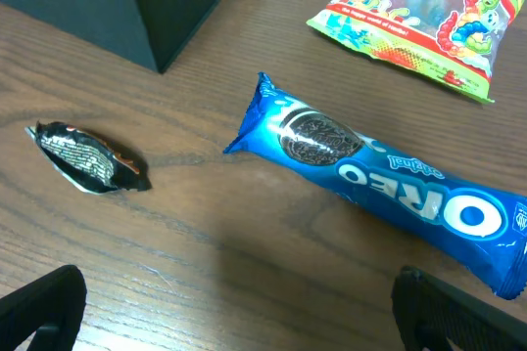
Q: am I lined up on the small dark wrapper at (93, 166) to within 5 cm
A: No.
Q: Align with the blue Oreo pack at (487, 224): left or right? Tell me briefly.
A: Right, no doubt.
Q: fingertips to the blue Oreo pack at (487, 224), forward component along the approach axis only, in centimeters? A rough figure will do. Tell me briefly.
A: 7 cm ahead.
